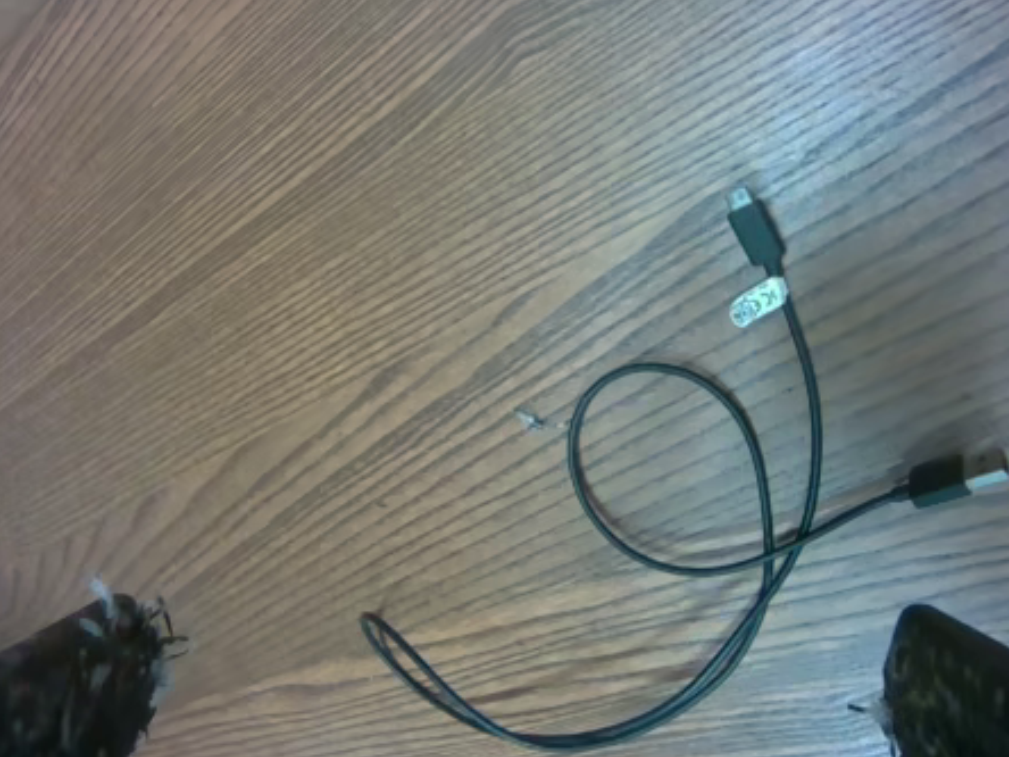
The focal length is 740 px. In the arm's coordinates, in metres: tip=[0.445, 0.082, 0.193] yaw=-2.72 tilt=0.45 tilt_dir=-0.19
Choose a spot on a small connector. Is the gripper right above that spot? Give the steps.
Small connector: at (955, 476)
Spot straight below the gripper: (728, 376)
Error right in the picture ≈ 0.078 m
Error up in the picture ≈ -0.027 m
Picture right, in the arm's axes = (cos(yaw), sin(yaw)) = (cos(-2.72), sin(-2.72)) = (-0.912, -0.409)
Picture up, in the arm's axes = (-sin(yaw), cos(yaw)) = (0.409, -0.912)
Move = error right × picture right + error up × picture up = 0.078 × (-0.912, -0.409) + (-0.027) × (0.409, -0.912) = (-0.082, -0.007) m
New position = tip + move = (0.445, 0.082) + (-0.082, -0.007) = (0.363, 0.075) m
Distance to move = √((-0.082)² + (-0.007)²) = 0.082 m
Lined up (within 0.02 m)? 0.082 ≥ 0.02, so no
